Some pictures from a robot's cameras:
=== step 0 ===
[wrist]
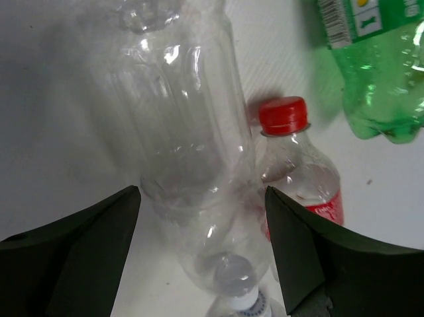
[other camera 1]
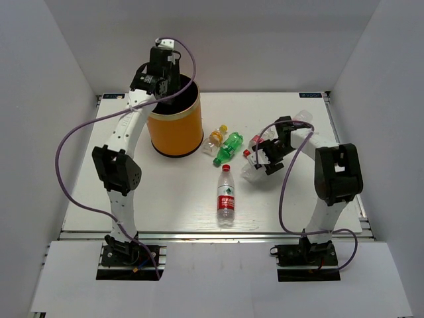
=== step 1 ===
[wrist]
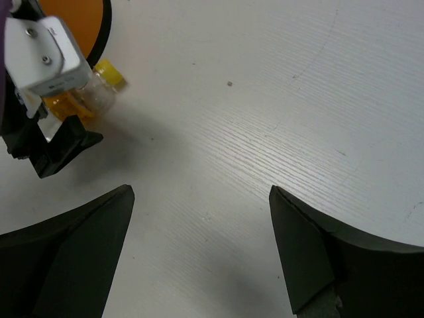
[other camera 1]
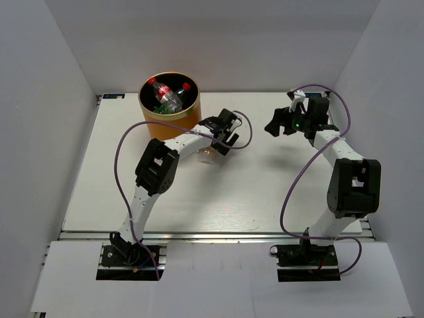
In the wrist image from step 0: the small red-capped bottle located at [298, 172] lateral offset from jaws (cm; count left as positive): -6.2
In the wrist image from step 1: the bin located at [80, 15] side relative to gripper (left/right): left
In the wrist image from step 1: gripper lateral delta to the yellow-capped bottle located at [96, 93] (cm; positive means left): 14.2
